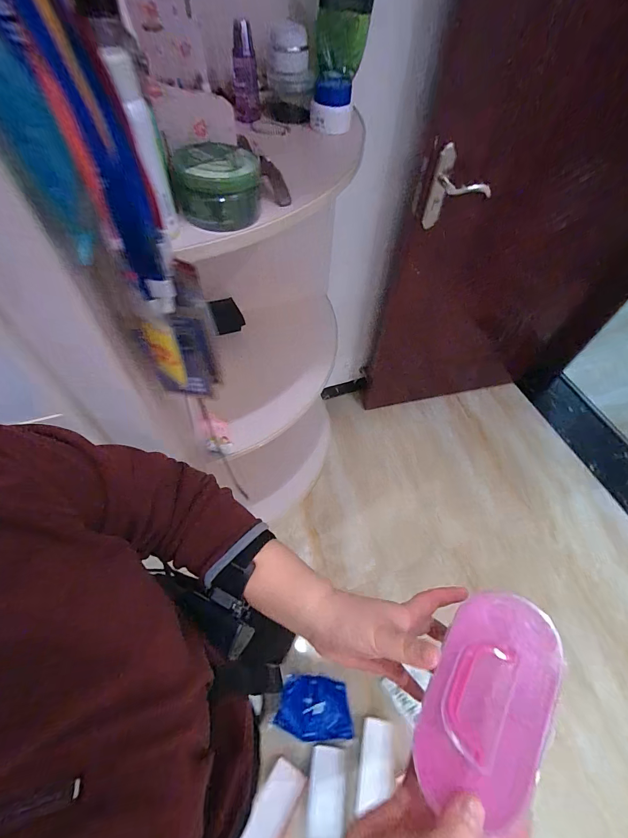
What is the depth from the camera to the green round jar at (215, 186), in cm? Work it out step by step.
Edge pixels: (172, 184), (260, 184)
Physical span parallel to the image plane ≈ 11.0 cm
Span in the image = 260 - 172 = 88 px
Focal length ≈ 360 px
Distance from the camera = focal length · physical span / span in the image = 360 · 11.0 / 88 = 45.0 cm
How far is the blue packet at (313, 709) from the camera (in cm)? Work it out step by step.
Edge pixels: (272, 718), (352, 718)
Physical span parallel to the image plane ≈ 23.2 cm
Span in the image = 352 - 272 = 80 px
Distance from the camera = focal length · physical span / span in the image = 360 · 23.2 / 80 = 104.4 cm
